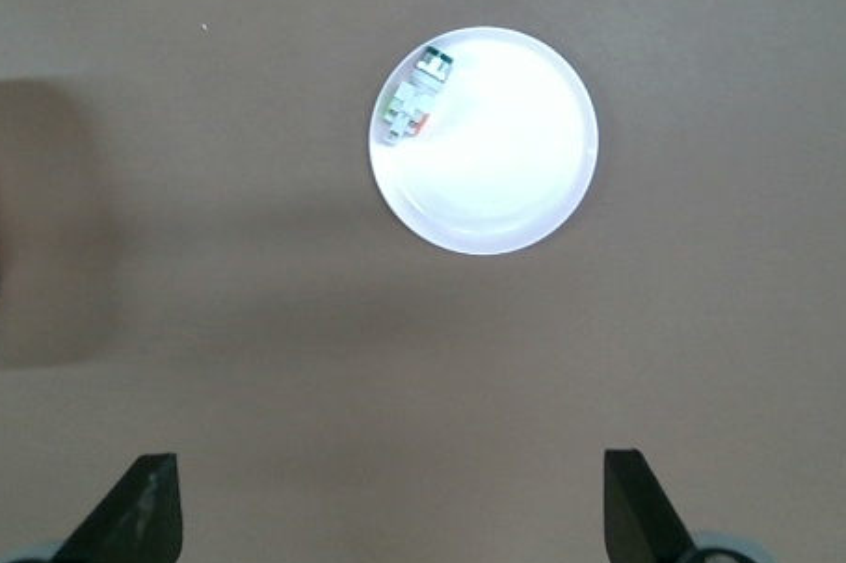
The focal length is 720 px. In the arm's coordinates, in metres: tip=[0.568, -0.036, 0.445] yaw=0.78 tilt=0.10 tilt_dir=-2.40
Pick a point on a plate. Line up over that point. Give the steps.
Plate: pixel (495, 173)
Where the gripper would land: (475, 214)
Gap right in the picture ≈ 0.017 m
Gap up in the picture ≈ 0.034 m
Picture right, in the arm's axes = (cos(yaw), sin(yaw)) = (cos(0.78), sin(0.78)) = (0.711, 0.703)
Picture up, in the arm's axes = (-sin(yaw), cos(yaw)) = (-0.703, 0.711)
Move = gap right · picture right + gap up · picture up = 0.017 · (0.711, 0.703) + 0.034 · (-0.703, 0.711) = (-0.012, 0.036) m
Goal = tip + move = (0.568, -0.036) + (-0.012, 0.036) = (0.556, 0.000) m
Length of the move = √((-0.012)² + 0.036²) = 0.038 m
Lined up before moving (within 0.02 m)? 0.038 ≥ 0.02, so no
